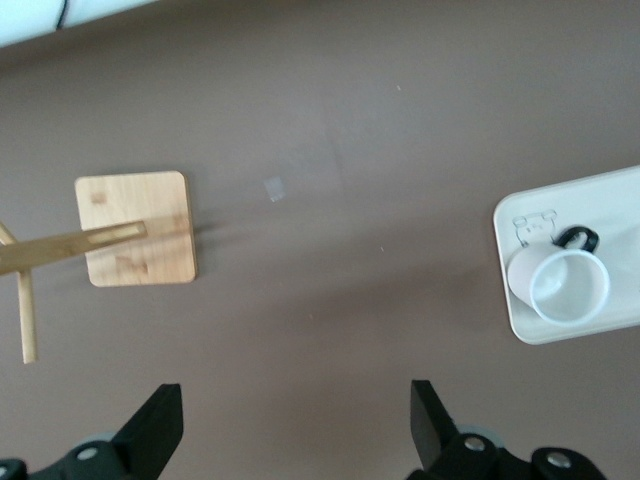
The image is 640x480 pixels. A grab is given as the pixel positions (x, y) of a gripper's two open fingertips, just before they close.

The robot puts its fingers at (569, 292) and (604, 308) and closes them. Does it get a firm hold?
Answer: Yes

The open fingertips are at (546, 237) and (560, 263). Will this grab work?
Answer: Yes

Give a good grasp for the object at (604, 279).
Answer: [[567, 265], [578, 238]]

